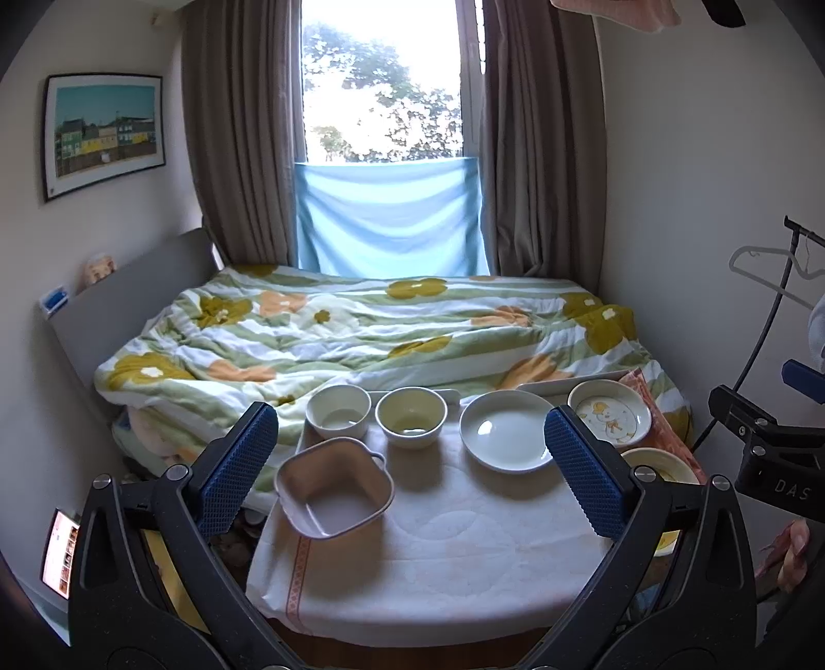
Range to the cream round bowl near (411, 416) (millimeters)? The camera sees the cream round bowl near (411, 416) at a depth of 523 millimeters.
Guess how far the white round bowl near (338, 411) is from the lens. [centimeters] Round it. The white round bowl near (338, 411) has a depth from the camera of 54 centimeters.
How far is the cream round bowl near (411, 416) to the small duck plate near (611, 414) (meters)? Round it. The small duck plate near (611, 414) lies at a distance from the cream round bowl near (411, 416) of about 0.38 meters.
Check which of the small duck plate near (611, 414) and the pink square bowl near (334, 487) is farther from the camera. In terms of distance to the camera, between the small duck plate near (611, 414) and the pink square bowl near (334, 487) the larger belongs to the small duck plate.
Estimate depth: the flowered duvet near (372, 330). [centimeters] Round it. The distance from the camera to the flowered duvet near (372, 330) is 113 centimeters.
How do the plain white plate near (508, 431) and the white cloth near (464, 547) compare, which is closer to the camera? From the camera's viewpoint, the closer of the plain white plate near (508, 431) and the white cloth near (464, 547) is the white cloth.
